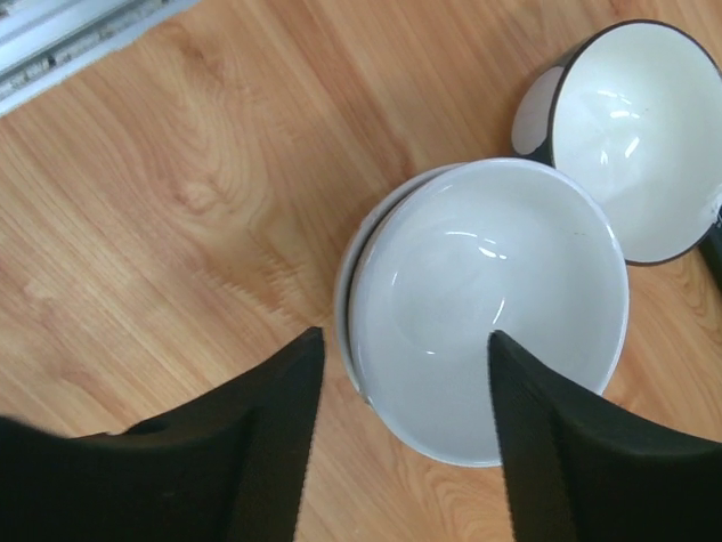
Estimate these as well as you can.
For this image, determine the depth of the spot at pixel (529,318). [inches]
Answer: ~8.6 inches
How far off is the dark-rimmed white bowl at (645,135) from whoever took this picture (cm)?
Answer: ~25.3 centimeters
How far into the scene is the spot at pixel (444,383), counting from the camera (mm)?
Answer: ~206 millimeters
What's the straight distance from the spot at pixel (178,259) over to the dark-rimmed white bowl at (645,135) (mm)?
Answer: ~246 millimeters
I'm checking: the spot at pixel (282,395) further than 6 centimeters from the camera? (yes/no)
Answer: yes
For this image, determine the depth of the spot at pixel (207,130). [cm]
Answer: ~22.9 centimeters
